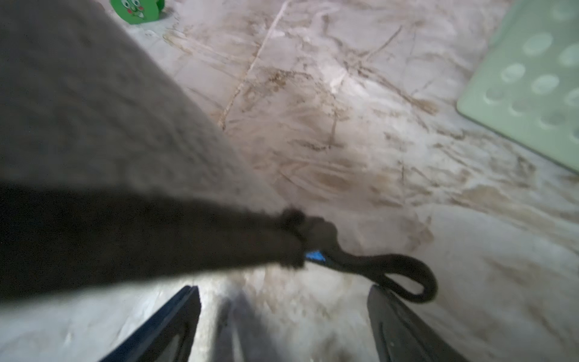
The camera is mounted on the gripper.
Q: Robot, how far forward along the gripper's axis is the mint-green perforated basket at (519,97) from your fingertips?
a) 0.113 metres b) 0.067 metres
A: b
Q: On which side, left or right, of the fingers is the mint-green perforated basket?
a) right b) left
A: a
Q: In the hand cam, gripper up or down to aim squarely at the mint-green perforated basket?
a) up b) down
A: a
